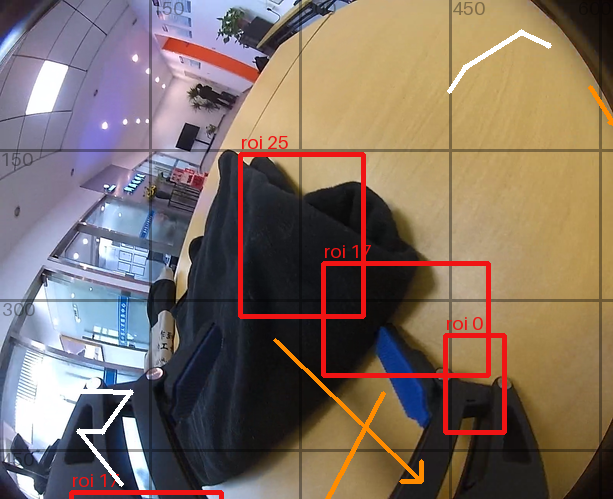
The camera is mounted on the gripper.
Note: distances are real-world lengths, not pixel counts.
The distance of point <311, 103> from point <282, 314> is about 10.9 inches.
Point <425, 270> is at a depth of 4.3 inches.
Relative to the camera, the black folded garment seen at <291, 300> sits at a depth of 5.3 inches.
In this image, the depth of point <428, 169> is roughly 4.6 inches.
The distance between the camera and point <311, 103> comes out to 10.4 inches.
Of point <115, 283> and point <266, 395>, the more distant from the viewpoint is point <115, 283>.
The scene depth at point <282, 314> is 5.4 inches.
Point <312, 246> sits 5.0 inches from the camera.
